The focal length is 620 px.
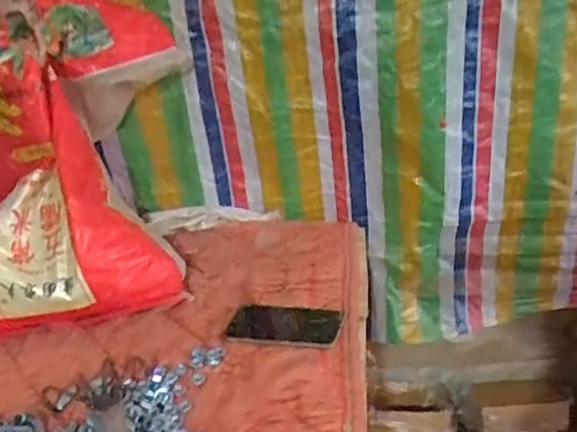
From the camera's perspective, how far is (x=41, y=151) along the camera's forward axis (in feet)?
2.670

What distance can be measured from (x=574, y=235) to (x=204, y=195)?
2.076 ft

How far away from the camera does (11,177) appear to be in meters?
0.826

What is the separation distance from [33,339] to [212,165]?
14.64 inches

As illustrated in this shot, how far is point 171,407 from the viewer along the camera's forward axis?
716 mm

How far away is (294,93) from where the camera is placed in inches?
36.48

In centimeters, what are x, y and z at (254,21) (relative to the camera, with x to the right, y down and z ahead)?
(-4.5, -26.0, 84.1)

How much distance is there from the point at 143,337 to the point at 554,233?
0.688 metres

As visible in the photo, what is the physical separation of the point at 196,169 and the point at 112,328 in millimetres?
316

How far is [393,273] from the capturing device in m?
1.090

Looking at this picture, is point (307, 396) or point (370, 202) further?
point (370, 202)

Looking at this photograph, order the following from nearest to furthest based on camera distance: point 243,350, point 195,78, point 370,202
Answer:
point 243,350, point 195,78, point 370,202

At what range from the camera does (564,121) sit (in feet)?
3.137

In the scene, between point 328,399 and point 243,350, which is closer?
point 328,399

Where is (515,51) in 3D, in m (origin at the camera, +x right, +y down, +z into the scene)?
(0.318, -0.231, 0.856)

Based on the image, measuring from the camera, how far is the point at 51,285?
0.812 meters

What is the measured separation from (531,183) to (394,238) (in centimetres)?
24.1

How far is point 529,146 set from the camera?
0.935 meters

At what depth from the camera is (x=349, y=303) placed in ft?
2.790

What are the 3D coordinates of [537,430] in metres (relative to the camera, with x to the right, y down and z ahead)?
(0.459, 0.397, 1.123)

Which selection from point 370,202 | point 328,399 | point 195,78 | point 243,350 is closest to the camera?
point 328,399

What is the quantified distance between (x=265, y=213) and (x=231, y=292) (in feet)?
0.691

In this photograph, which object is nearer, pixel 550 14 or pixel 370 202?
pixel 550 14
